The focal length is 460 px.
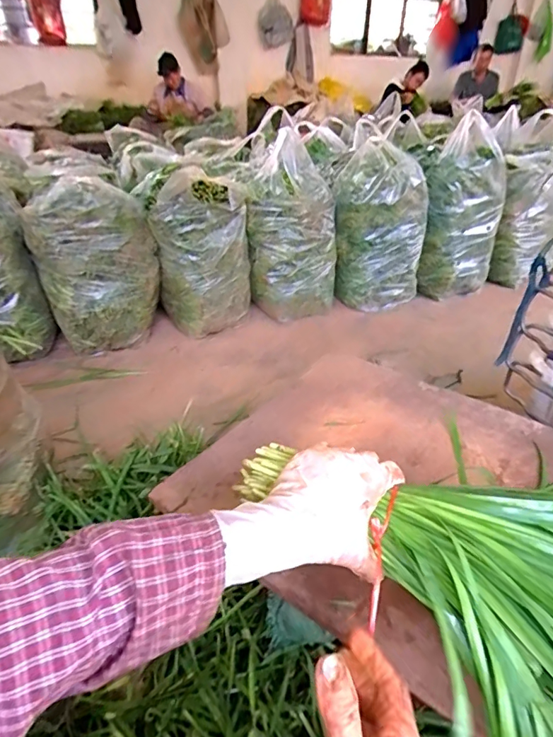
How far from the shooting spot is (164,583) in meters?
0.28

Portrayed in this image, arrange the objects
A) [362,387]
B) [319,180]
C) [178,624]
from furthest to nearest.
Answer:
[319,180], [362,387], [178,624]

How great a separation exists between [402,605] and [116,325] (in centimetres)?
122.9

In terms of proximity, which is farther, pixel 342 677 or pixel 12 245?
pixel 12 245

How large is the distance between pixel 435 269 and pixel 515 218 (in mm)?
380

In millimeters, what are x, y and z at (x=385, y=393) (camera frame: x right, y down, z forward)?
(166, 38, 693)

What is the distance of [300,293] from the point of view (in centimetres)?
158.0

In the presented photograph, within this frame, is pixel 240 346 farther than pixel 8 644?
Yes

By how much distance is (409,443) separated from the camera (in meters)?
0.60

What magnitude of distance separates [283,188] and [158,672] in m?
1.31

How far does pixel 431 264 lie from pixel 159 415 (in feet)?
3.75

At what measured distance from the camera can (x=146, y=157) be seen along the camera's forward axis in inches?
62.13

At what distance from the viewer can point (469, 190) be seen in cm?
160.1

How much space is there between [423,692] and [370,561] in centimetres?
11.1

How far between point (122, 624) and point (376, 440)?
406 mm

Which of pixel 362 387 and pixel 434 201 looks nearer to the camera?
pixel 362 387

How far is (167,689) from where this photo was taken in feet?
1.76

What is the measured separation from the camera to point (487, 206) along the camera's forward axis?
1.67 metres

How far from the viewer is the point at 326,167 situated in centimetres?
164.4

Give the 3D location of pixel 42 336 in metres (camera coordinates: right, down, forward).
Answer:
(-0.726, -0.100, 1.410)

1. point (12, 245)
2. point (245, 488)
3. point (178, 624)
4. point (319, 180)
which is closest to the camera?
point (178, 624)

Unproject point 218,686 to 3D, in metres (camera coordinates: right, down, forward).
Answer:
(-0.068, 0.377, 0.540)

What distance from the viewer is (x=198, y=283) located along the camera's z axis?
4.753ft
